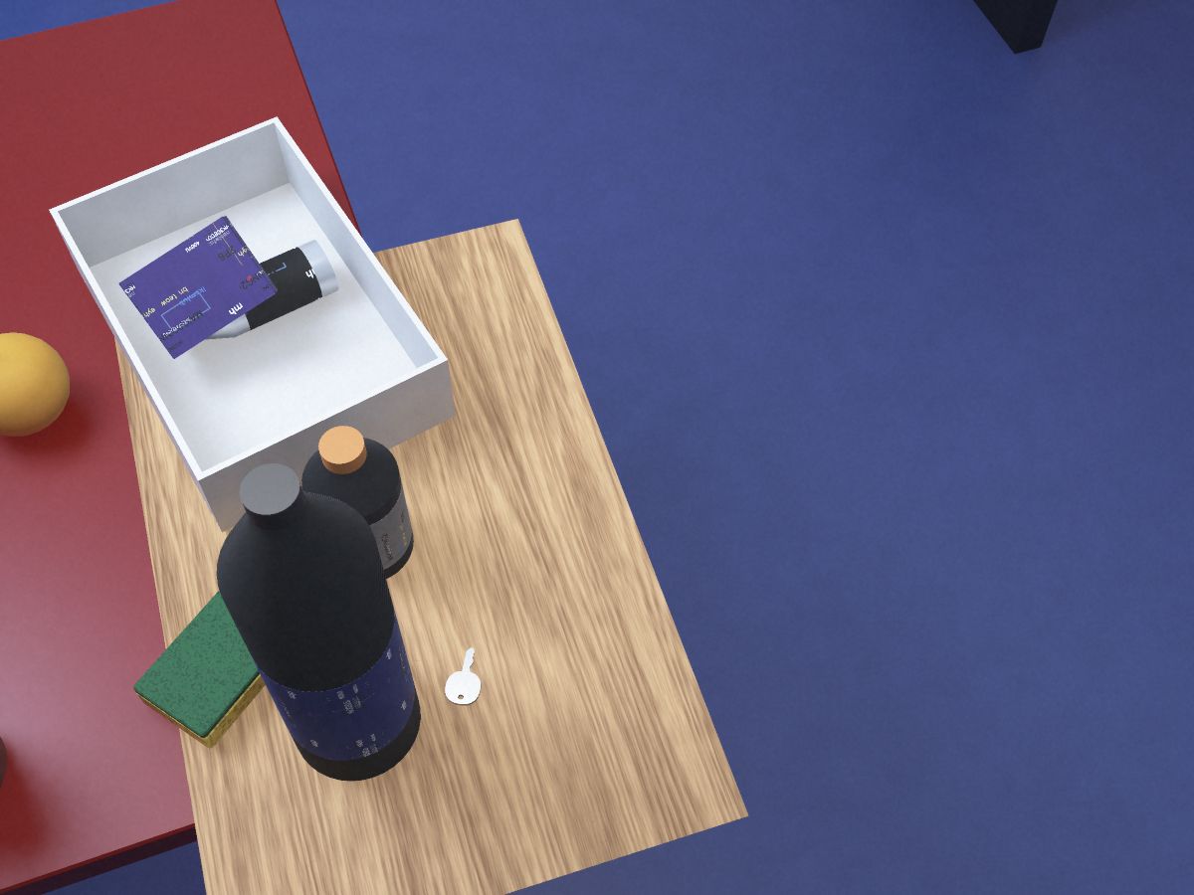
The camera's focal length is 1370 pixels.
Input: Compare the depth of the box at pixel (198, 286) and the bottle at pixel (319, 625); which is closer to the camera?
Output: The bottle.
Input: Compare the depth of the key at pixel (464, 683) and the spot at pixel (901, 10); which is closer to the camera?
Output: The key at pixel (464, 683).
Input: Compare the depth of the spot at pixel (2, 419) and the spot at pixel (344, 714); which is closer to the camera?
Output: The spot at pixel (344, 714).
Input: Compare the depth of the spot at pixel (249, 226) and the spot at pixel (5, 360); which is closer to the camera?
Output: The spot at pixel (5, 360).
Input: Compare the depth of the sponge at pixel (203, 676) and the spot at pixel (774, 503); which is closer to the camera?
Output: The sponge at pixel (203, 676).
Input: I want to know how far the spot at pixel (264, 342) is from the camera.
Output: 1118 mm.
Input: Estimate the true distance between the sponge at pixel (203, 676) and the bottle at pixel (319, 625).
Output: 248 mm.
